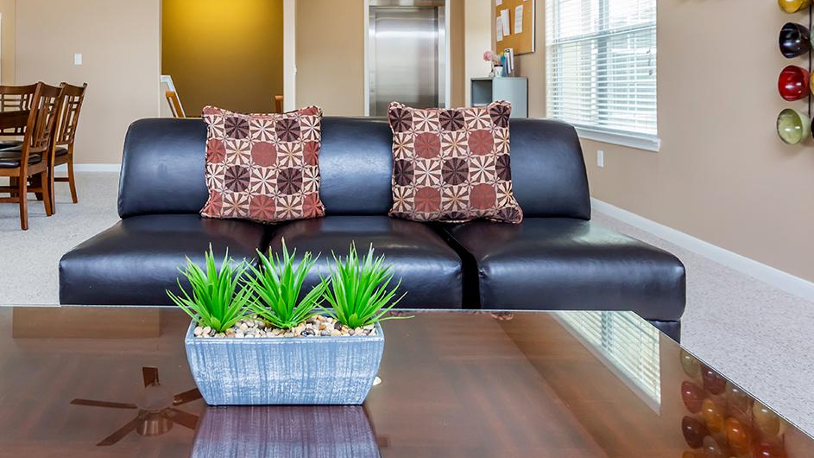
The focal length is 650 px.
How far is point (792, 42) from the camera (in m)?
2.744
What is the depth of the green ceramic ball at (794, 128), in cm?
277.5
